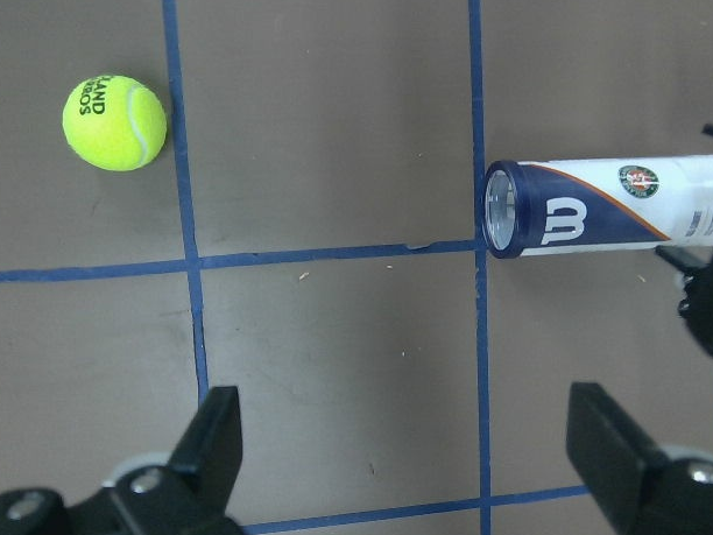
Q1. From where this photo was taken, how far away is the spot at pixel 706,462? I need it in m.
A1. 0.101

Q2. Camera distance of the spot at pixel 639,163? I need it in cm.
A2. 39.8

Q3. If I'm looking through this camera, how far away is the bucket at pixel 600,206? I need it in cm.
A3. 38.1

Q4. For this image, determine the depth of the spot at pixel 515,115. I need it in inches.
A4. 17.8

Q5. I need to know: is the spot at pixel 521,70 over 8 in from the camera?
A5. Yes.

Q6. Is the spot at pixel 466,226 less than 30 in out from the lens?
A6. Yes.

